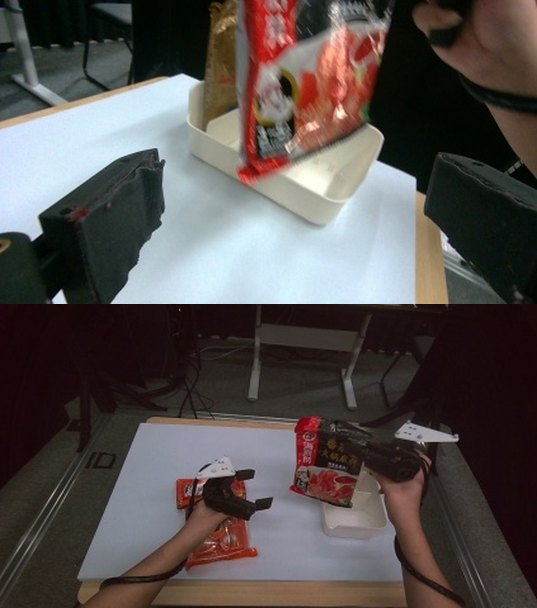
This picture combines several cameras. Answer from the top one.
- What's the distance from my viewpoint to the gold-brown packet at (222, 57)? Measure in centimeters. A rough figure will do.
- Close to 33 cm.
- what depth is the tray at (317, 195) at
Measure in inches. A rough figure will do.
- The depth is 12 in.
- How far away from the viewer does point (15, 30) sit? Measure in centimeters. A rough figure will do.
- Maybe 128 cm.
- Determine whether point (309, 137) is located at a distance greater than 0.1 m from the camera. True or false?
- True.
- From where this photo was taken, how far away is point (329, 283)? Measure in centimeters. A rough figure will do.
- It's about 27 cm away.
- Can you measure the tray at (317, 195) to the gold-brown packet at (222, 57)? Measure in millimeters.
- Roughly 198 mm.
